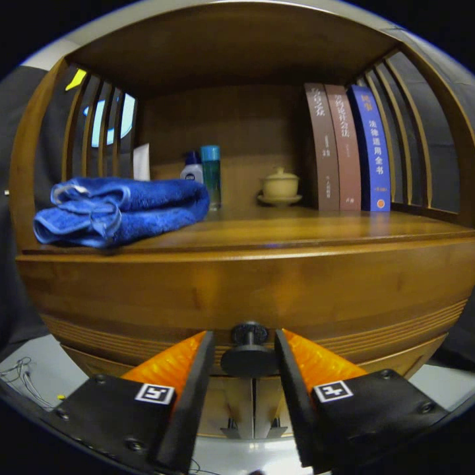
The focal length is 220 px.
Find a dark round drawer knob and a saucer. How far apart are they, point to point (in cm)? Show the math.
Dark round drawer knob: pixel (249, 356), depth ≈ 11.9 cm
Saucer: pixel (280, 202), depth ≈ 38.6 cm
Gap across the image ≈ 18.4 cm
Depth gap = 38.6 - 11.9 = 26.7 cm
Total distance = sqrt(gap across the image^2 + depth gap^2) = sqrt(18.4^2 + 26.7^2) = 32.4 cm
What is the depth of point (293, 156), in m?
0.438
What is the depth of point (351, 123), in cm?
26.8
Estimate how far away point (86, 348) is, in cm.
16.4
